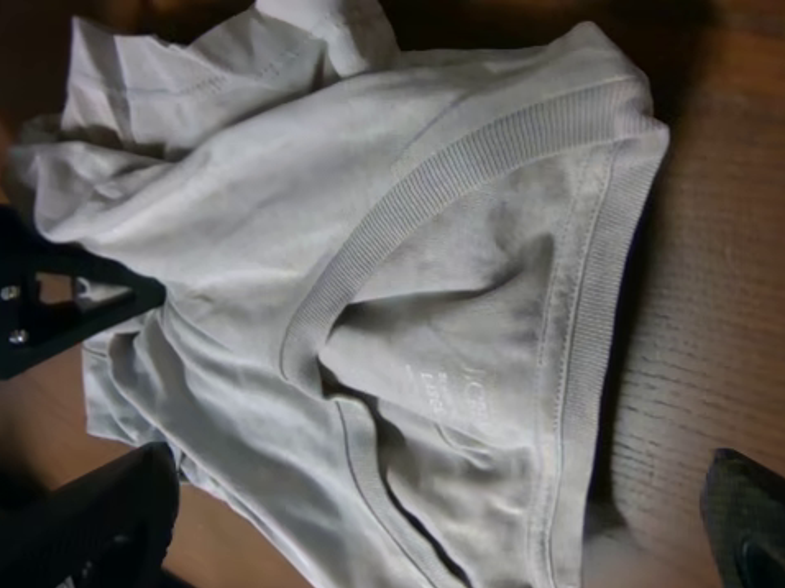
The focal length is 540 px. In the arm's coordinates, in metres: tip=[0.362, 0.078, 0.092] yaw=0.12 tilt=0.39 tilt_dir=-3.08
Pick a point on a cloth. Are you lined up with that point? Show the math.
Cloth: at (370, 197)
Where the gripper would land: (548, 301)
Offset right in the picture ≈ -0.060 m
Offset up in the picture ≈ 0.028 m
Picture right, in the arm's axes = (cos(yaw), sin(yaw)) = (cos(0.12), sin(0.12)) = (0.993, 0.120)
Picture up, in the arm's axes = (-sin(yaw), cos(yaw)) = (-0.120, 0.993)
Move = offset right · picture right + offset up · picture up = -0.060 · (0.993, 0.120) + 0.028 · (-0.120, 0.993) = (-0.063, 0.021) m
Goal = tip + move = (0.362, 0.078) + (-0.063, 0.021) = (0.299, 0.099) m
Length of the move = √((-0.063)² + 0.021²) = 0.066 m
Lined up (within 0.02 m)? 0.066 ≥ 0.02, so no
